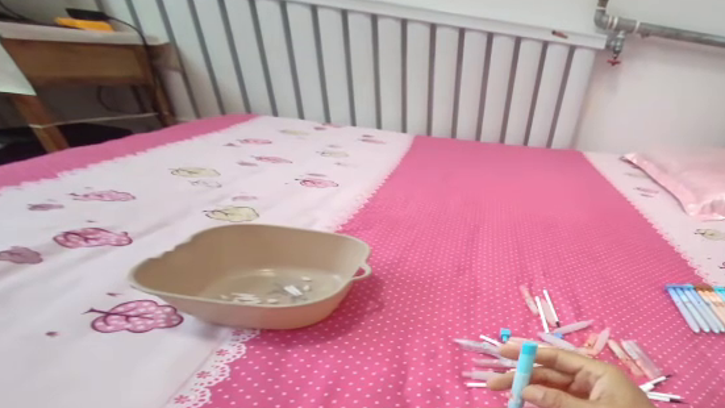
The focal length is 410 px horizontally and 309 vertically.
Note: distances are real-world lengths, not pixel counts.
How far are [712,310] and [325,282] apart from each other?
0.572m

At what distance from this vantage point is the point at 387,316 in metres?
0.524

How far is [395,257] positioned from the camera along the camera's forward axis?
2.298 feet

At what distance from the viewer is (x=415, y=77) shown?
6.192 feet

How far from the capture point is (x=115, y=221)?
86.3 cm

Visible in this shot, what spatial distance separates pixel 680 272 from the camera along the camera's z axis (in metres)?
0.611

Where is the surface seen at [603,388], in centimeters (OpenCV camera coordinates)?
(14.4, 14.9, 20.9)

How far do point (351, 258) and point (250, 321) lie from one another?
0.156 m

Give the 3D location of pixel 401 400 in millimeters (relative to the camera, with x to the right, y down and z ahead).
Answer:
(23, 238, 361)

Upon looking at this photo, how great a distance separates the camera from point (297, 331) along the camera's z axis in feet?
1.663

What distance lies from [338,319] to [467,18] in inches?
64.15

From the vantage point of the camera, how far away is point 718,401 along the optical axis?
0.296 metres

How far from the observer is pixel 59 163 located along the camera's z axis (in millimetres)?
1219

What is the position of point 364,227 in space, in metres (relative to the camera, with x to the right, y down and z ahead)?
(0.001, 0.055, 0.838)

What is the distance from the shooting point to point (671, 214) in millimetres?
946
